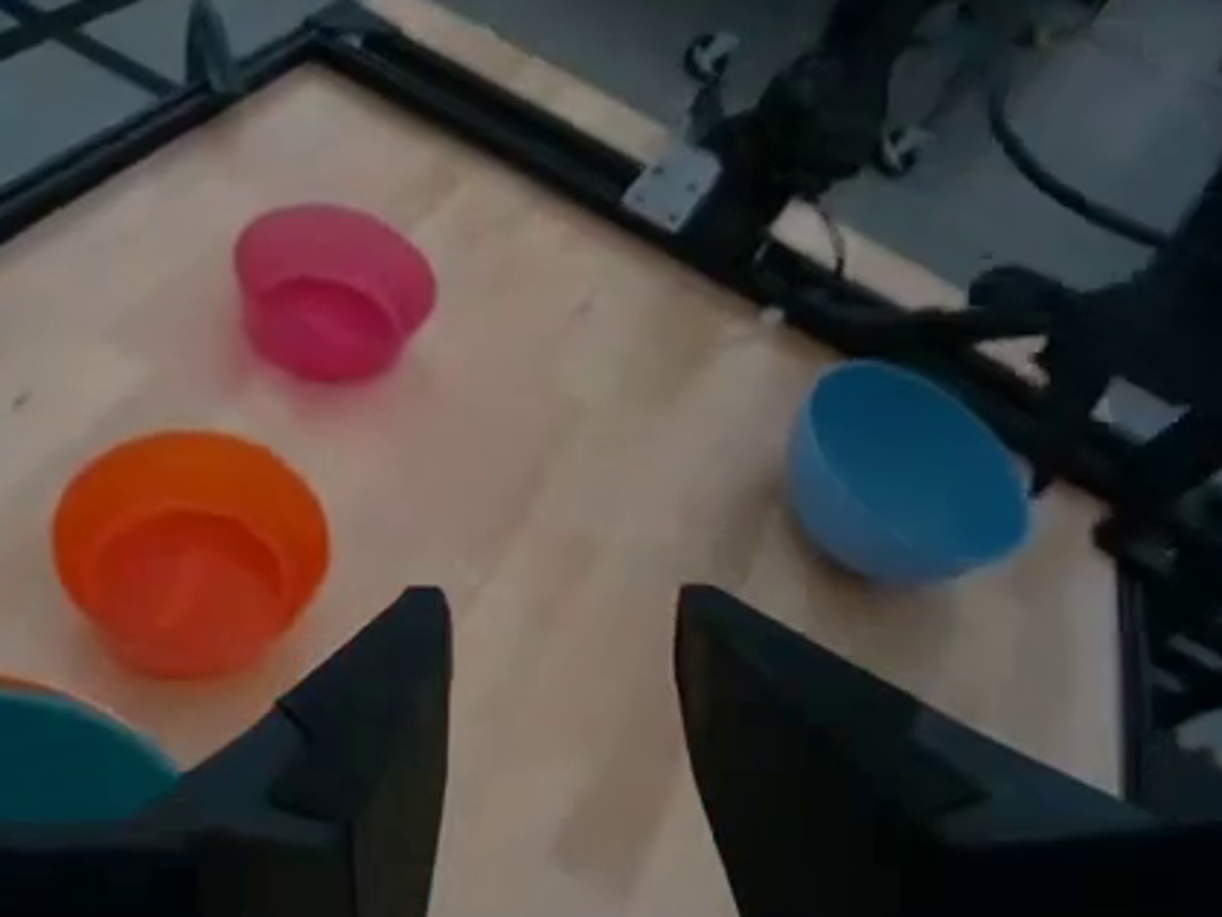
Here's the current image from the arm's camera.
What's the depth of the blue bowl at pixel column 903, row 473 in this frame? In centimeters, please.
Measured from the camera, the blue bowl at pixel column 903, row 473 is 61.3cm away.
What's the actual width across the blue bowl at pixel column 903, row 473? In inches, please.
To fit around the blue bowl at pixel column 903, row 473, the fingers should spread 5.9in.
